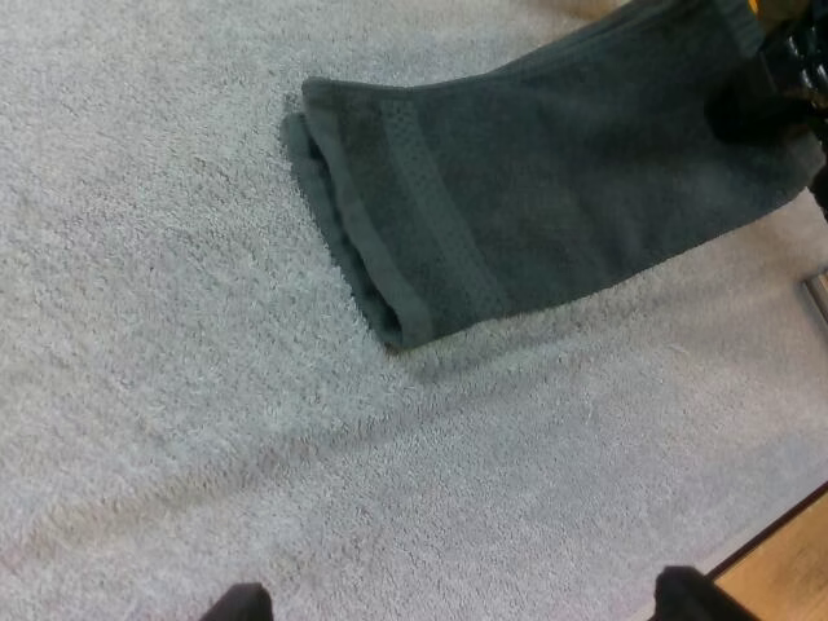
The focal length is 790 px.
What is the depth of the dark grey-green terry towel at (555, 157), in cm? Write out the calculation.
True span ≈ 13.0 cm
Edge pixels: (526, 55), (594, 290)
Apparent span = √((594 − 526)² + (290 − 55)²) = 245 px
Distance = focal length × true span ÷ apparent span = 790 × 13.0 ÷ 245 = 41.9 cm
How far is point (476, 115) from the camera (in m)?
0.386
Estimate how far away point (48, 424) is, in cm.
25.1
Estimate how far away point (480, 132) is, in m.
0.385
